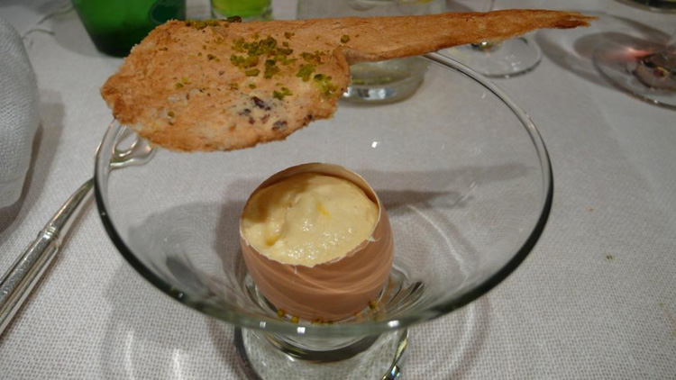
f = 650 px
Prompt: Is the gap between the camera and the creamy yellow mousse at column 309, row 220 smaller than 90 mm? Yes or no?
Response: No

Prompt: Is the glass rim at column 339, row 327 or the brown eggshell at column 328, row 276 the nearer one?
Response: The glass rim is closest.

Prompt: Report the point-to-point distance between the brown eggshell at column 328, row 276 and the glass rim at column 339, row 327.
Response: I'd say 31 mm.

